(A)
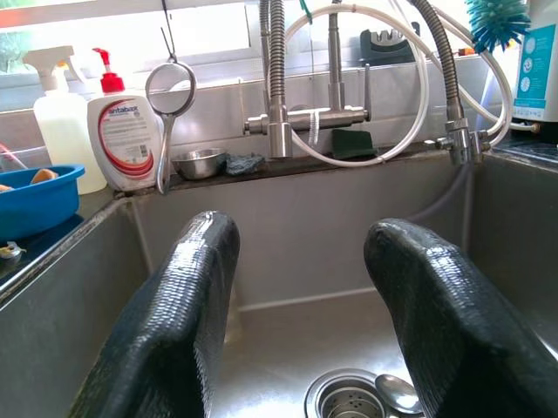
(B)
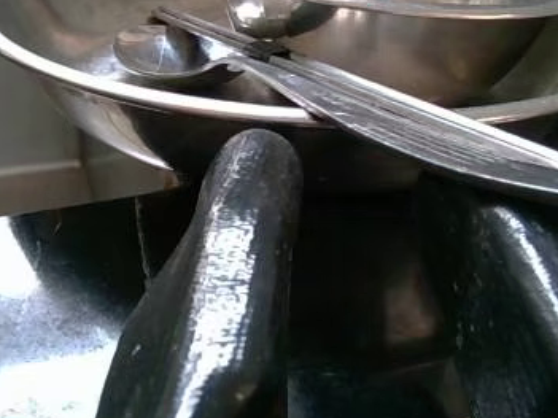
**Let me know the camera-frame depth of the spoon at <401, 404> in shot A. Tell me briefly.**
That's 14.6 in.

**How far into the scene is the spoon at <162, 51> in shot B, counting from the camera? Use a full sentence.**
The camera is 8.2 in from the spoon at <162, 51> in shot B.

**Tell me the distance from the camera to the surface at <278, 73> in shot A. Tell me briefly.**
That's 13.0 in.

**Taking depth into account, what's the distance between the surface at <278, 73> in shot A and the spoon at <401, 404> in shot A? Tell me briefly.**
Roughly 14.4 in in a straight line.

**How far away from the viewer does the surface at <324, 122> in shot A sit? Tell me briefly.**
20.0 in.

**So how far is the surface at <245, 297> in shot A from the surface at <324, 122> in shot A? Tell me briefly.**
Looks like 12.0 in.

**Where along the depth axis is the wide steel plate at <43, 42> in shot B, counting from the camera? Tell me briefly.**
Roughly 7.5 in.

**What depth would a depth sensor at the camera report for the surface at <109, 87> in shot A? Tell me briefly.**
Close to 18.7 in.

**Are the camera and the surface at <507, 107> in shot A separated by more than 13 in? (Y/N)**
Y

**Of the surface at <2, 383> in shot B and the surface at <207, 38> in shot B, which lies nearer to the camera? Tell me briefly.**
The surface at <2, 383> in shot B sits closer.

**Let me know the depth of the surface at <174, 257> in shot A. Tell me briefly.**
I'd say 2.8 in.

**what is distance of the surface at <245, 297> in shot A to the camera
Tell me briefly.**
22.6 in, roughly.

